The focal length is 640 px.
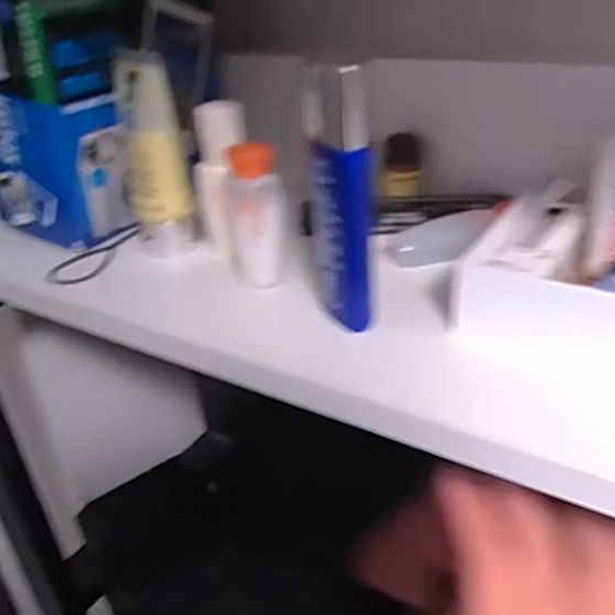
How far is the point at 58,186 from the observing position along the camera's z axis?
34.8cm

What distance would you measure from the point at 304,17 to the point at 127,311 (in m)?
0.23

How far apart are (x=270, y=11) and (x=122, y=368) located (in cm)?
31.2

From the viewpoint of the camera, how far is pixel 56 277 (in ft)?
1.11

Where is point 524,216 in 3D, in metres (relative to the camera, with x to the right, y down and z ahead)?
(0.099, -0.041, 0.293)

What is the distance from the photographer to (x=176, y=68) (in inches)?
14.86

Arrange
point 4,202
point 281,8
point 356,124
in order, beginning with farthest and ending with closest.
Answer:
point 281,8, point 4,202, point 356,124

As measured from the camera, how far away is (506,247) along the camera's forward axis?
26.9 centimetres

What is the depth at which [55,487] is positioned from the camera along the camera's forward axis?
0.53 meters

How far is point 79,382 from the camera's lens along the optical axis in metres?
0.52

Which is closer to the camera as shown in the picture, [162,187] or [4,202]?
[162,187]

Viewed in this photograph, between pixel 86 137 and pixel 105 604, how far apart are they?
36.0cm

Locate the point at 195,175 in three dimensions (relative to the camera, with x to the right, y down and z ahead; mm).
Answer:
(-58, -68, 332)

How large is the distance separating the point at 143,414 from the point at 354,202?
1.306 feet

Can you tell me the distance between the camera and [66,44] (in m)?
0.32

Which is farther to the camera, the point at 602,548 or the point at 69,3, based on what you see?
the point at 69,3

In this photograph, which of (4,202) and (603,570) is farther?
(4,202)

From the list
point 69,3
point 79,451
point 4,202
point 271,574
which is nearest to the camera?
point 69,3

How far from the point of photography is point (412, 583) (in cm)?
32.1

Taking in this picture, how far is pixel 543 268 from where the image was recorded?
0.837 feet

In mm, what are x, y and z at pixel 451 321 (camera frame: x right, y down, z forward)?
(60, 6, 268)

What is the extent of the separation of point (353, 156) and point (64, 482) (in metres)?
0.42
